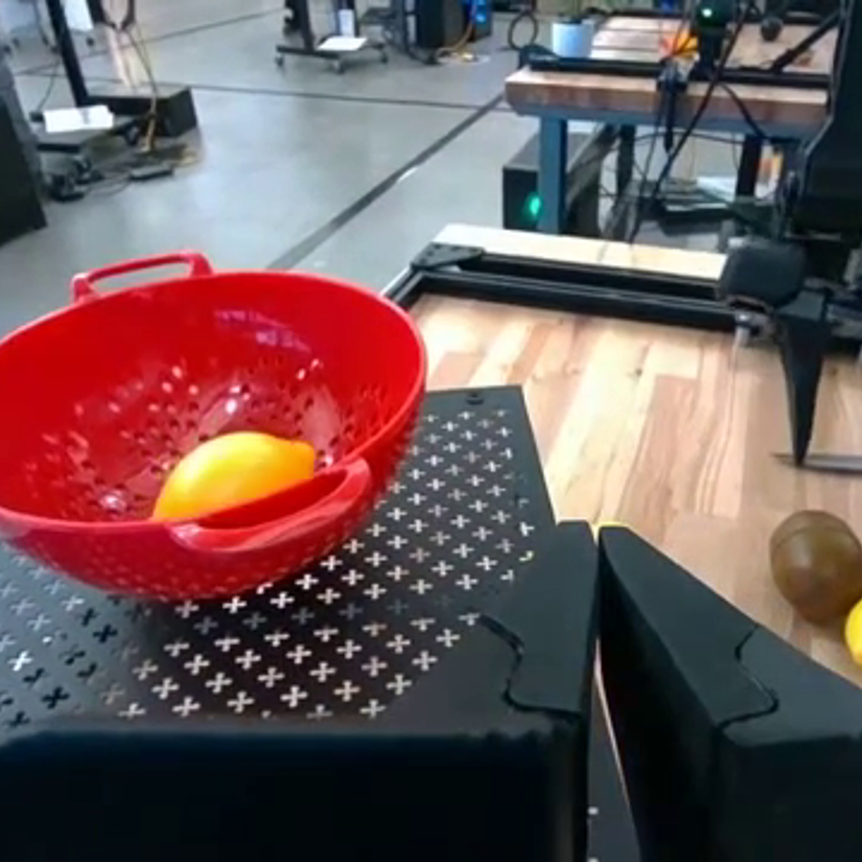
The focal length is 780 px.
1. If the photo were rotated a quarter turn clockwise, would the brown fruit located at column 820, row 563 end up nearer the top or bottom?
bottom
2. If x-coordinates increased from the right edge toward the left edge, would the brown fruit located at column 820, row 563 have a higher x-coordinate than the red colander located at column 180, row 360?
no
3. If you cut the picture in two and binned the half with the red colander located at column 180, row 360, which half, right or left, did you bin?
left
